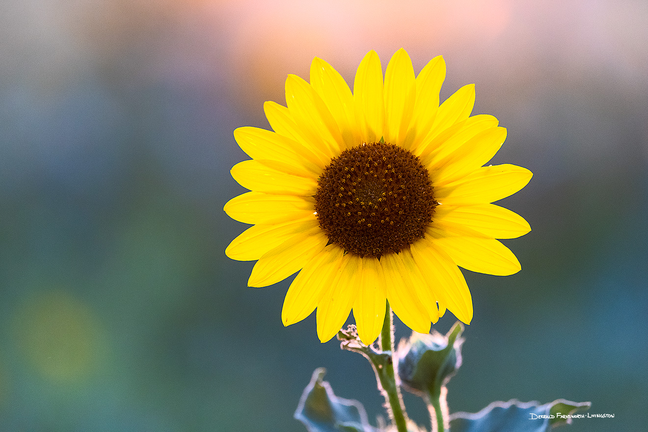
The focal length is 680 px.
Please, the length of the yellow petal at (x=425, y=101)? I need it in cm.
Answer: ~2.8 cm
Estimate the sunflower head's real width, not how big it looks in the image. I need it in cm.
Answer: ~8.8 cm
From this photo, how wide is the flower disk florets? I need it in cm.
Answer: ~3.4 cm
what depth is the yellow petal at (x=425, y=101) at
I need it in cm.
Answer: ~19.3 cm
How far is the sunflower head from me, looking through this camera? I need it in cm.
Answer: ~19.8 cm
